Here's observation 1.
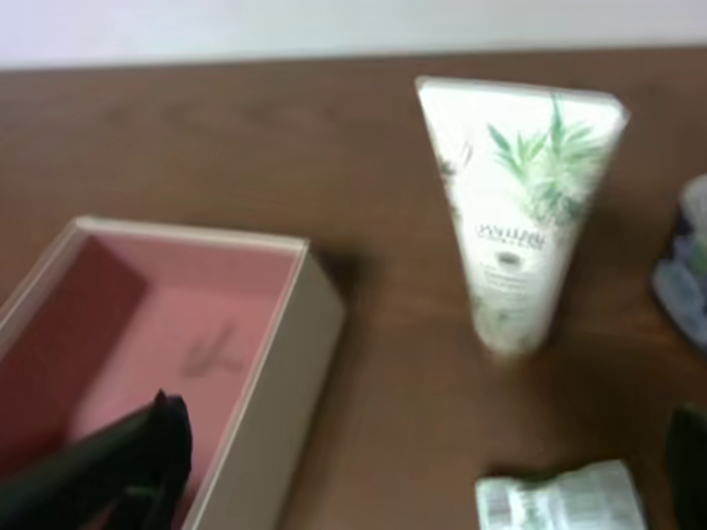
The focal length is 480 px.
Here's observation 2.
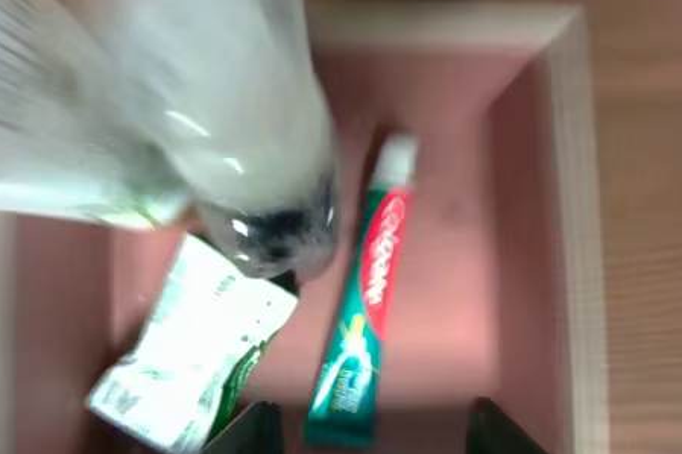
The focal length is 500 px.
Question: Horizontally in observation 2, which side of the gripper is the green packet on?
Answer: left

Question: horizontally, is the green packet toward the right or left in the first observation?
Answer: right

